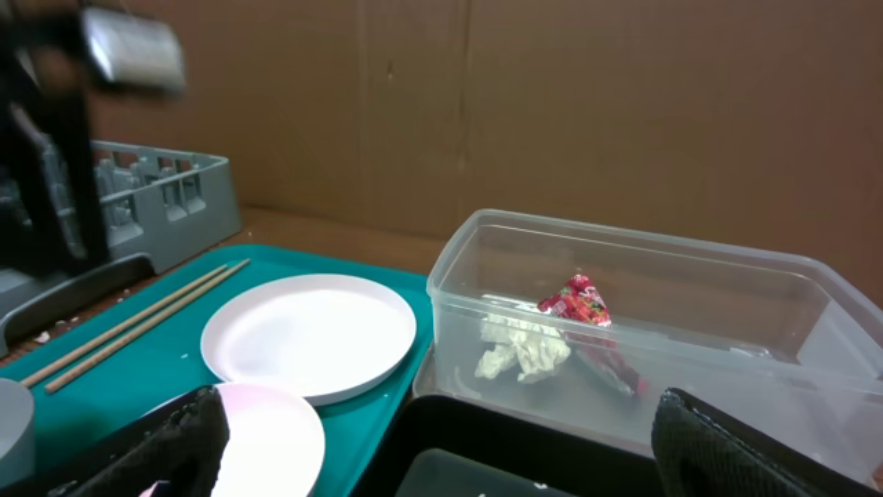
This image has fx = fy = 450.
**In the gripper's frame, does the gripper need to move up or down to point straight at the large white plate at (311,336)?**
down

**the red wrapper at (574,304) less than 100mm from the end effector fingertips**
no

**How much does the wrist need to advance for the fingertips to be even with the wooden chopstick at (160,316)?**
286mm

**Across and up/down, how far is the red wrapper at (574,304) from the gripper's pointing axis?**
right by 128mm / down by 155mm

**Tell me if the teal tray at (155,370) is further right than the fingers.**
no

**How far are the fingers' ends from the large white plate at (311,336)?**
346mm

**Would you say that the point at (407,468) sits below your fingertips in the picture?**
yes

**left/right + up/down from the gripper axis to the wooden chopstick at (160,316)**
left by 268mm / down by 167mm

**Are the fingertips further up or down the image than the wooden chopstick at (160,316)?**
down

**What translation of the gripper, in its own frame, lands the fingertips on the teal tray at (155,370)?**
left by 235mm / down by 174mm / forward by 218mm

